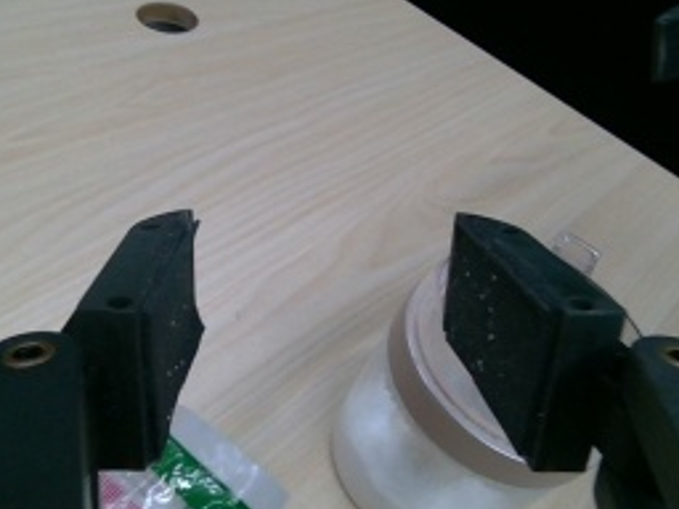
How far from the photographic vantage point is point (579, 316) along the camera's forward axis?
0.076m

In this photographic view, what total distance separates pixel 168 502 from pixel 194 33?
14.94 inches

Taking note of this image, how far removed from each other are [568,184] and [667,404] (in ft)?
1.357

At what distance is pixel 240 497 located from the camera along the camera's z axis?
0.173m

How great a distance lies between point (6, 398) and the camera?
0.059 m

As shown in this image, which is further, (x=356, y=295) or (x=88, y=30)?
(x=88, y=30)

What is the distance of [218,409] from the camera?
0.252m

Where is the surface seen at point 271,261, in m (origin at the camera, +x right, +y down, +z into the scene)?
(-0.038, 0.004, 0.317)

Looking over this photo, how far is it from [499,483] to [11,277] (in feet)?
0.756

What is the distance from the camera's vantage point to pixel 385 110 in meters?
0.449

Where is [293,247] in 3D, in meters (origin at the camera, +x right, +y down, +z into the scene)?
(-0.027, -0.004, 0.328)

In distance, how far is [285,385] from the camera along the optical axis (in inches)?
10.60

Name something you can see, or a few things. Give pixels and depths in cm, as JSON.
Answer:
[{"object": "mug", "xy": [444, 449], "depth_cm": 18.5}]

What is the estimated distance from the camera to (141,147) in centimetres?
34.7

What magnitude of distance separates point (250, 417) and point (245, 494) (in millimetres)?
81

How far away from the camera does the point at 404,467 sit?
21.1 cm

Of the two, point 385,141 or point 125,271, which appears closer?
point 125,271

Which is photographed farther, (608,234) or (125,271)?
(608,234)
